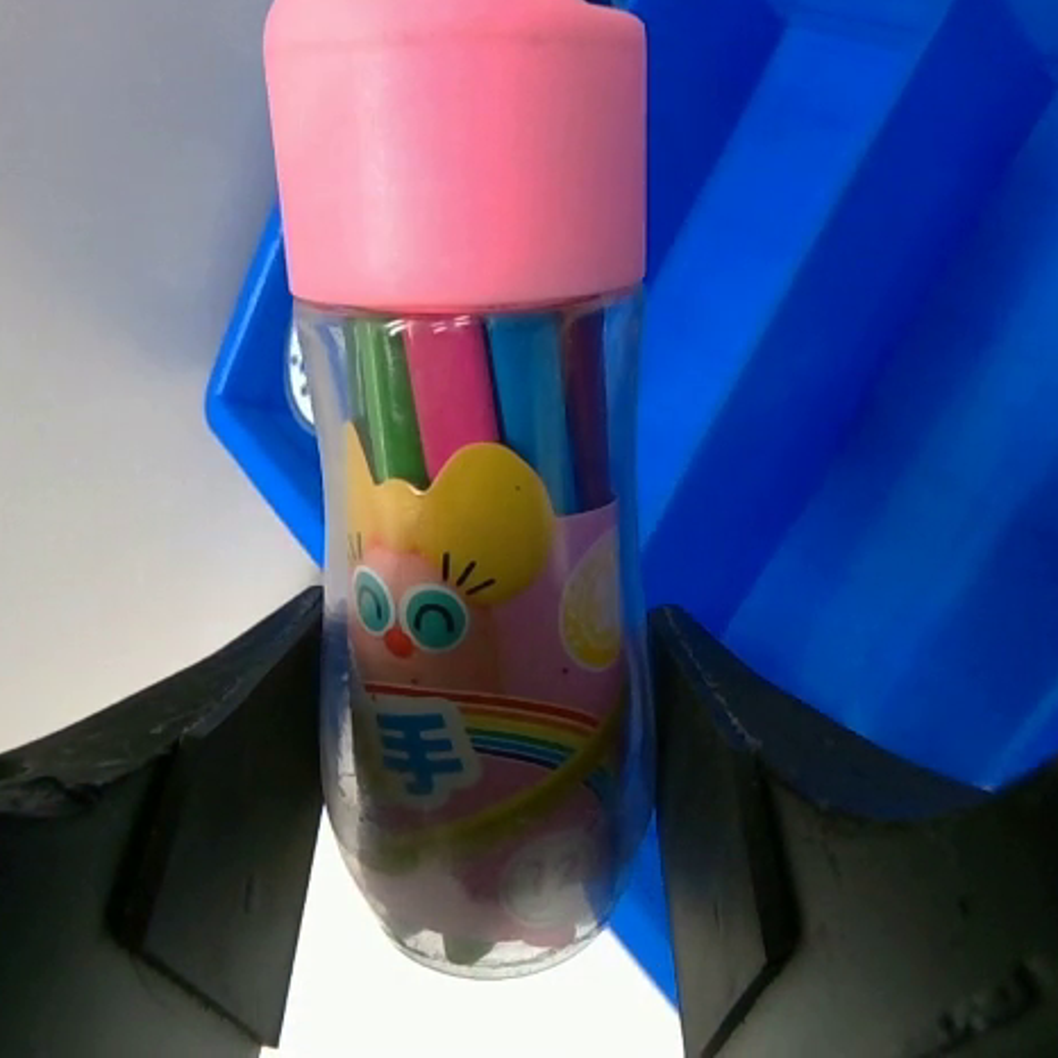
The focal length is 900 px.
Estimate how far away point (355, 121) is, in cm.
8.9
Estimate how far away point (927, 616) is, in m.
0.212
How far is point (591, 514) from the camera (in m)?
0.107
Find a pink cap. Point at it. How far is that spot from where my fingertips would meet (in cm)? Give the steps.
Where the fingertips would meet: at (492, 621), depth ≈ 14.9 cm
Pink cap: at (462, 105), depth ≈ 8.6 cm
Ahead = object depth − fingertip depth = 8.6 − 14.9 = -6.3 cm
Right of the fingertips ≈ 0.0 cm
Down from the fingertips ≈ -5.7 cm
Total distance = √(ahead² + right² + down²) = √((-6.3)² + 0.0² + (-5.7)²) = 8.5 cm
